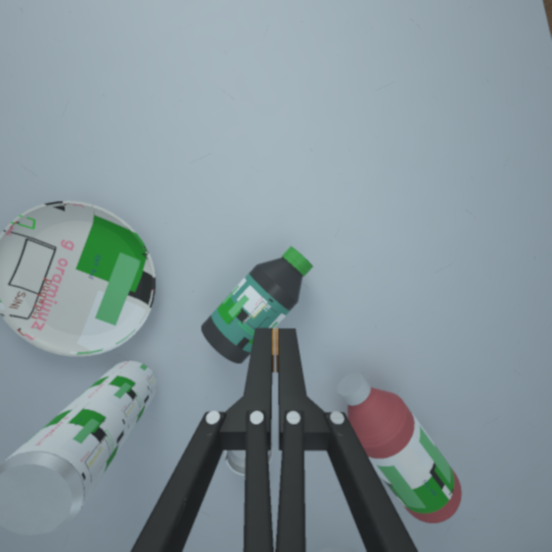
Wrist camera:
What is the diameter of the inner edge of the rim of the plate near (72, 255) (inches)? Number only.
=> 5.8
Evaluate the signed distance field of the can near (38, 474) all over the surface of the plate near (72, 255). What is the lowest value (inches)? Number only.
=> 0.7
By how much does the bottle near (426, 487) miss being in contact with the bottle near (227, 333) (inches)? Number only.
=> 3.7
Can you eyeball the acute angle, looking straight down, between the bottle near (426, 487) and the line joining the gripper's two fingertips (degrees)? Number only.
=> 53
